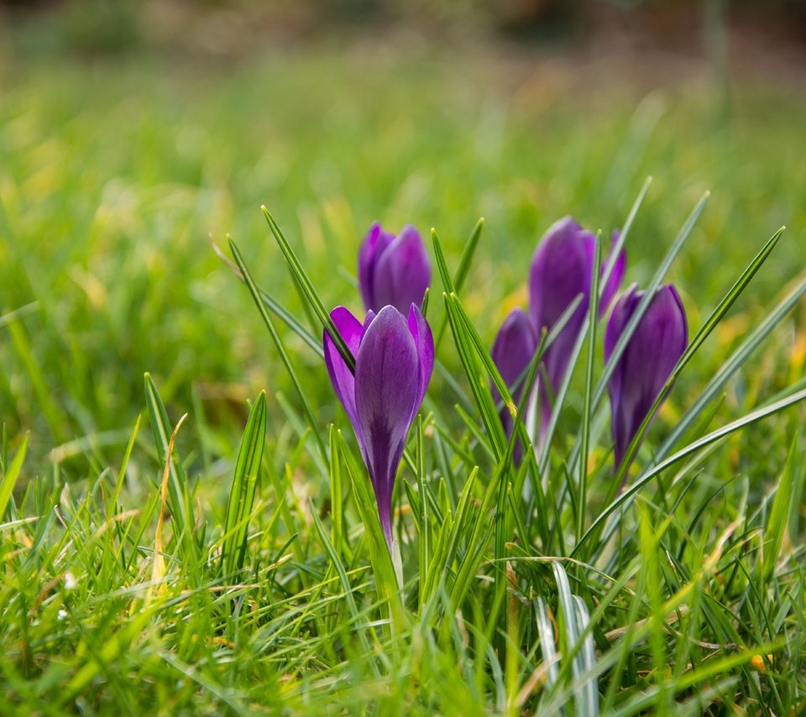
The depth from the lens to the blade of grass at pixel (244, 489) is 40 centimeters.
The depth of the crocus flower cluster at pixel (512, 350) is 41 centimeters.
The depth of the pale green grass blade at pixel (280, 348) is 38 centimeters.
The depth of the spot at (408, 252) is 41 centimeters.
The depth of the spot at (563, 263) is 42 centimeters.
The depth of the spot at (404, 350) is 35 centimeters.
